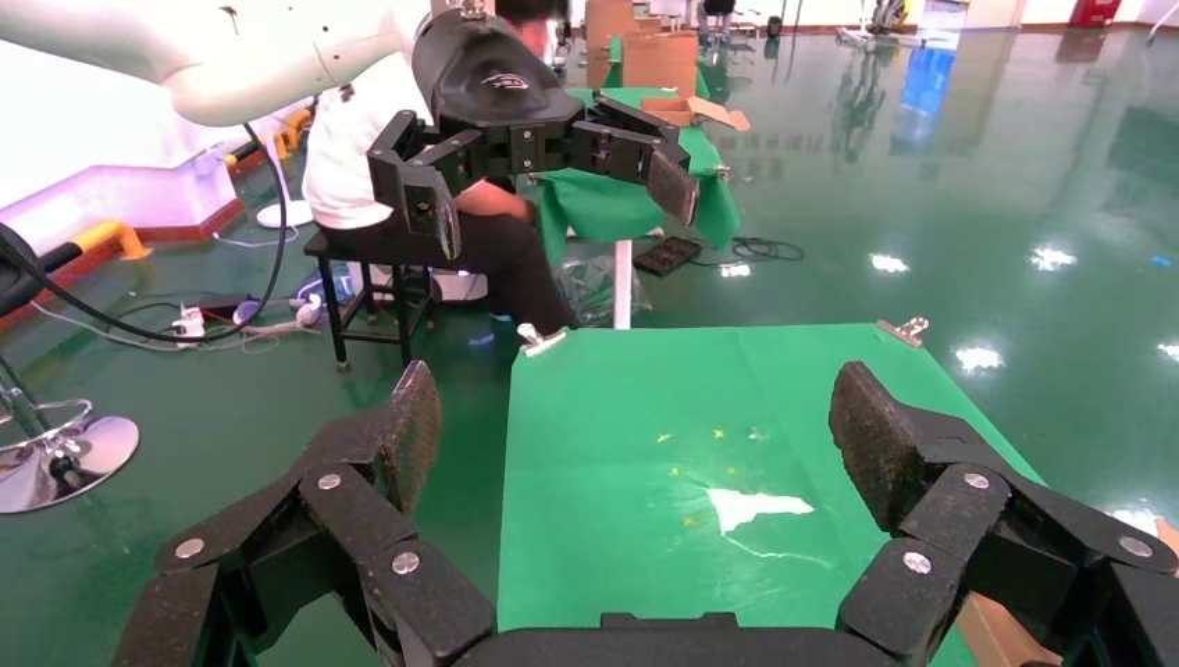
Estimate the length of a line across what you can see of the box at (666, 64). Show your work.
Real size ≈ 40.6 cm
Edges: (623, 64), (695, 64)
Apparent size = 695 − 623 = 72 px
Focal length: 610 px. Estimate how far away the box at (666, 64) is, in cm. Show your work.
Distance from the camera = focal length × real size ÷ apparent size = 610 × 40.6 ÷ 72 = 344.0 cm
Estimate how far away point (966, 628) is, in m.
0.51
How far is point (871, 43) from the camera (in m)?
5.96
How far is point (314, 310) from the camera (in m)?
2.10
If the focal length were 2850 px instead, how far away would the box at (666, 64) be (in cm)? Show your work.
Distance from the camera = focal length × real size ÷ apparent size = 2850 × 40.6 ÷ 72 = 1607.1 cm
